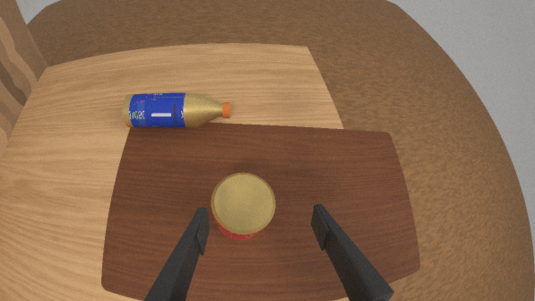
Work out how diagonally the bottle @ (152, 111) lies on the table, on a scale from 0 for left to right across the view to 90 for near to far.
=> about 6°
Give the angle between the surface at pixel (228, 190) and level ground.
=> about 0°
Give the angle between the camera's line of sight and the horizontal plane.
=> about 60°
